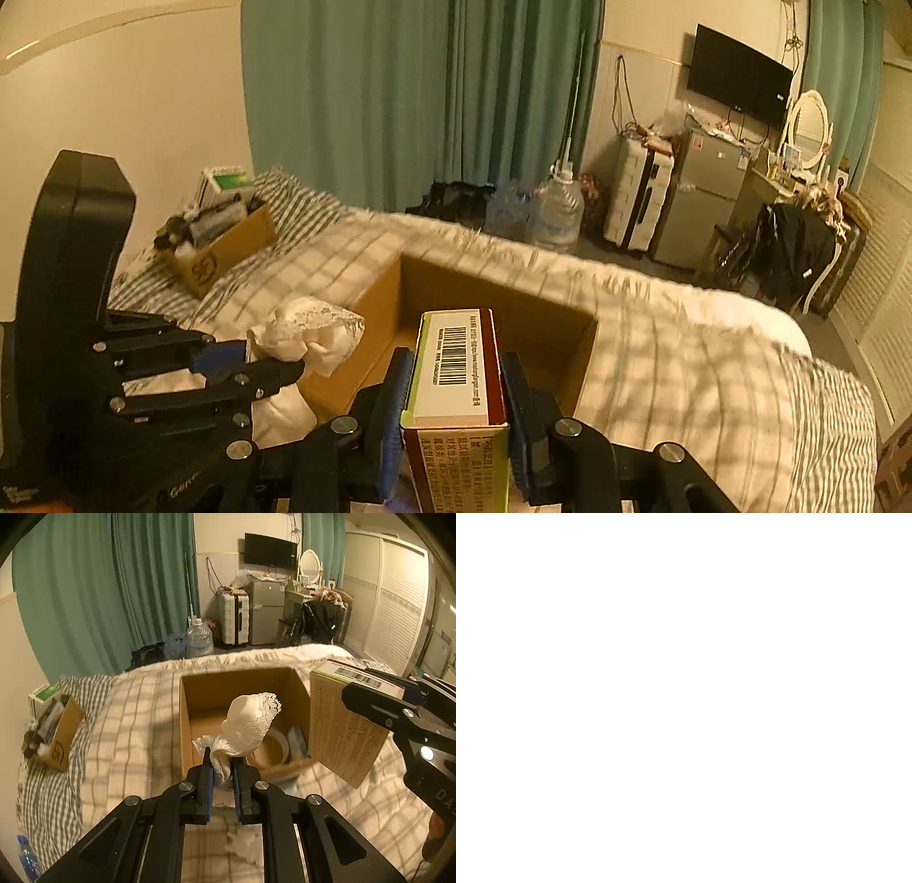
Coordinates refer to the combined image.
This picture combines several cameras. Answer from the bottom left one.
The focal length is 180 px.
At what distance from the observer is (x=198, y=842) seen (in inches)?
8.26

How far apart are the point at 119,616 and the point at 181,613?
77.6cm

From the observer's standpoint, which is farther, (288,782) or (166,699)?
(166,699)

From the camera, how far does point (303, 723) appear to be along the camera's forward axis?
0.298 m

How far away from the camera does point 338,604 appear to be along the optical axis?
104.5cm

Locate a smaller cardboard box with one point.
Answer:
(61, 738)

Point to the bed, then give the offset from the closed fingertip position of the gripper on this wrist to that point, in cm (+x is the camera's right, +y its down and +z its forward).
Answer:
(128, 717), offset (-21.0, -1.3, 22.8)

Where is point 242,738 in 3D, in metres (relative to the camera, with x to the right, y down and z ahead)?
(0.012, 0.017, 0.099)

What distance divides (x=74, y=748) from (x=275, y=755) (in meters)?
0.472

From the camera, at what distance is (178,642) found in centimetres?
174.2

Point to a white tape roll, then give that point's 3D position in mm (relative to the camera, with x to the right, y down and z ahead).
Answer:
[273,746], at (103, 76, 332)

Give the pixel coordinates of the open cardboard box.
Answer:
(185, 723)

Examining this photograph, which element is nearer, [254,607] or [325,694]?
[325,694]

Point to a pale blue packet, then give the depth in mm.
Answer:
(296, 743), 291 mm

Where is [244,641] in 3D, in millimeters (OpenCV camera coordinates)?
(261, -769, 1911)

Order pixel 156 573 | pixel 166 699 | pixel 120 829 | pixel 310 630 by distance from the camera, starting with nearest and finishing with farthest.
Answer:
pixel 120 829 < pixel 166 699 < pixel 310 630 < pixel 156 573

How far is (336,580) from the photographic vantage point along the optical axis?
1712mm

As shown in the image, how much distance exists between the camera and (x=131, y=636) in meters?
1.875

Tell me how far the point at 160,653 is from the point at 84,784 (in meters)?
1.908

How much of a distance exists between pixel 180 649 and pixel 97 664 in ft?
2.946

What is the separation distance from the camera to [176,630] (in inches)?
80.45

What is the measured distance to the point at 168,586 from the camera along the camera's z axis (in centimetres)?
164.1
